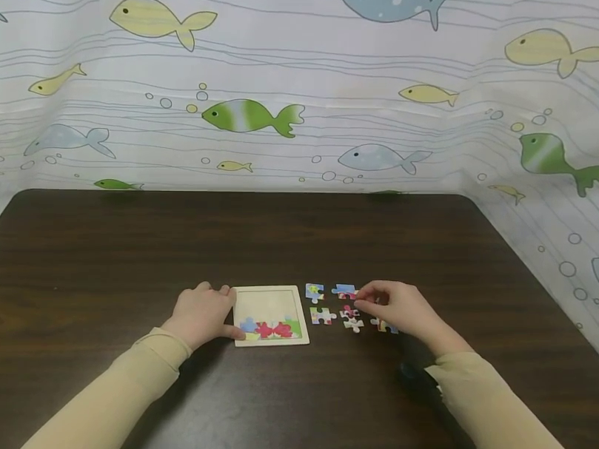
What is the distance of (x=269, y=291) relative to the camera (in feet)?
1.891

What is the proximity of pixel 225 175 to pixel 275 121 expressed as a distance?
167 millimetres

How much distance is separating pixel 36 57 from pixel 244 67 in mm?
296

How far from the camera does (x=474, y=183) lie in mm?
806

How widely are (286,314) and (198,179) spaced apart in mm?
347

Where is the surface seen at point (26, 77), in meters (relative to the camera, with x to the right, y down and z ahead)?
(-0.387, -0.234, 0.422)

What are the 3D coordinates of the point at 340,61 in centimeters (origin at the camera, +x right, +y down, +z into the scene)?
(6.1, -27.4, 53.0)

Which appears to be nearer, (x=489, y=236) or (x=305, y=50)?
(x=305, y=50)

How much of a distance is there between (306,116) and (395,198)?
1.164 ft

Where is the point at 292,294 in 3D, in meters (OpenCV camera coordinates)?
(-0.015, 0.129, 0.582)

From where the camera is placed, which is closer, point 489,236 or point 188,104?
point 188,104

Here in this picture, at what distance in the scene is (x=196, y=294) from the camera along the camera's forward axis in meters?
0.466

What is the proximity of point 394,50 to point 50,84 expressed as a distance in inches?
20.29

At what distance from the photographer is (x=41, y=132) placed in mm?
524

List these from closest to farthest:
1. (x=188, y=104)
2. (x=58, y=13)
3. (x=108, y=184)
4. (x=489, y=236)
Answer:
(x=58, y=13), (x=188, y=104), (x=108, y=184), (x=489, y=236)

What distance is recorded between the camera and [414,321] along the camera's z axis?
49.0cm

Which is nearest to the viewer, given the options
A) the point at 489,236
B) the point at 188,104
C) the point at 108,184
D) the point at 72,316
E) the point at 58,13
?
the point at 58,13

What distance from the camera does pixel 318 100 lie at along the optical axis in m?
0.578

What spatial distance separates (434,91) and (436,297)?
38.0 cm

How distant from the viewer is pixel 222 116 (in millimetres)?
570

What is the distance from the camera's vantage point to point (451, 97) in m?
0.597

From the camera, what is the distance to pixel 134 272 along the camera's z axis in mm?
547

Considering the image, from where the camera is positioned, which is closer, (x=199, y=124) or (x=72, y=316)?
(x=72, y=316)
